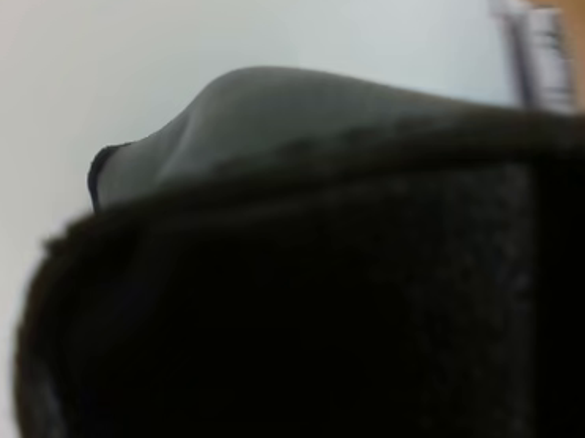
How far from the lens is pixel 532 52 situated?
1.320 m

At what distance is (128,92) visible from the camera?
0.429 meters

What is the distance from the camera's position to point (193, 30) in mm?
469

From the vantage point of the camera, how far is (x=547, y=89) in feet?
4.393

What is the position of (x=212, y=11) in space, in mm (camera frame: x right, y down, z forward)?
(-41, -105, 481)

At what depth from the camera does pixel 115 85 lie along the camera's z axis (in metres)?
0.423

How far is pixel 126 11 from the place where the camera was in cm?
43.2

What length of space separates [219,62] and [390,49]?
0.586ft

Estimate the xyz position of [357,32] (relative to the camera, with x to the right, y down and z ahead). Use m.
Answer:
(0.040, -0.117, 0.596)

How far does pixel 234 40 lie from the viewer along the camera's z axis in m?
0.494

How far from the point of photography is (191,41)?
0.467 m

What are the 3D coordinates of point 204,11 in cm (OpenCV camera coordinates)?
(-4.4, -10.4, 47.7)

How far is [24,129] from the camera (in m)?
0.382
